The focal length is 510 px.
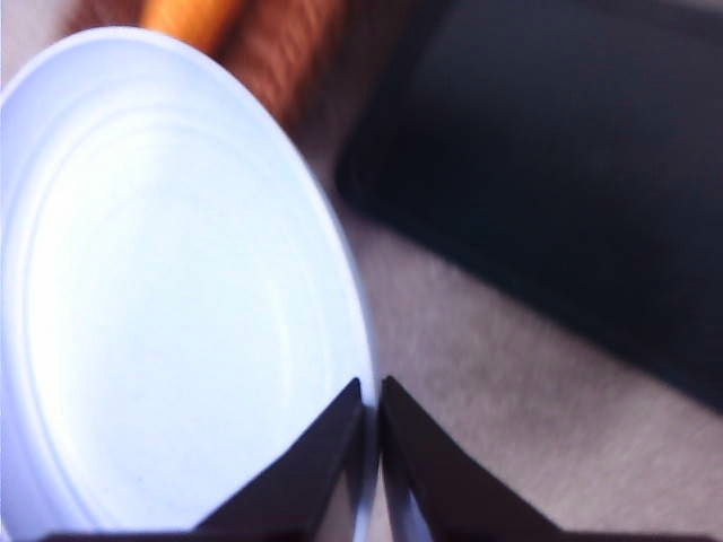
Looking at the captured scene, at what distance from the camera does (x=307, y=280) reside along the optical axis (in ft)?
0.486

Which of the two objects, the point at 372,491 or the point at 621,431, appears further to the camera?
the point at 621,431

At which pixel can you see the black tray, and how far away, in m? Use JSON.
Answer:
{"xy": [565, 192], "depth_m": 0.255}

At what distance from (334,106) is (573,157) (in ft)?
0.482

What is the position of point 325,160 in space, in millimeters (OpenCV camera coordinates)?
(-28, -68, 317)

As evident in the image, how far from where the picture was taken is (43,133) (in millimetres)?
184

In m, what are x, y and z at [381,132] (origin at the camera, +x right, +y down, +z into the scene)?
(0.006, -0.081, 0.302)

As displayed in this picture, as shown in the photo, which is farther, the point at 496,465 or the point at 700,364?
the point at 496,465

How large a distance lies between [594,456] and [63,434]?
22.7 centimetres

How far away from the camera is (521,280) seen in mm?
256

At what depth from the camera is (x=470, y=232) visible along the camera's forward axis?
0.271m

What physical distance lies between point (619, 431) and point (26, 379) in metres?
0.256

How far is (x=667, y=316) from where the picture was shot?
22.9cm

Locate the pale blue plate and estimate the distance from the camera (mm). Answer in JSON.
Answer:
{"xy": [170, 294], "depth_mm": 178}

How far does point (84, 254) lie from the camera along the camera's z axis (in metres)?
0.197

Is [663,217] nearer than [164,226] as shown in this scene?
No

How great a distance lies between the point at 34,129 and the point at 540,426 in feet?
0.805

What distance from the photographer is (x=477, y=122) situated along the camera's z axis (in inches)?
11.03

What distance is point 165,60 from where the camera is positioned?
15.4 cm
